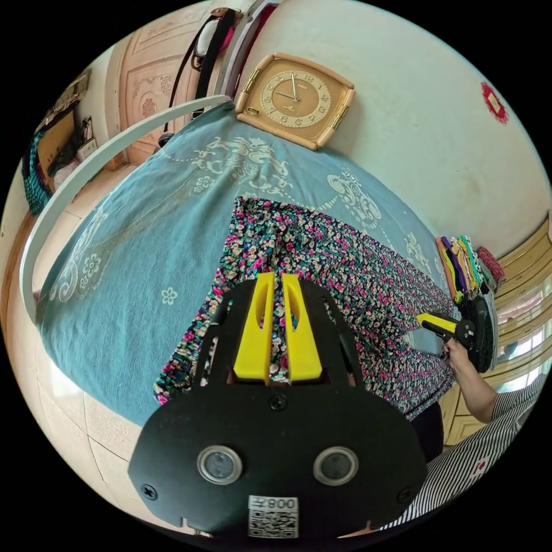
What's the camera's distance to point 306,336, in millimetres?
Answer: 76
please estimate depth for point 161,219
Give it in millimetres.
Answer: 241
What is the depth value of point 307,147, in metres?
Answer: 0.541
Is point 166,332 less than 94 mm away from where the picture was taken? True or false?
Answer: false
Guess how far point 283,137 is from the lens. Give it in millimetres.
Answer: 511
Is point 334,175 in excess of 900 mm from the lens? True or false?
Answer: false
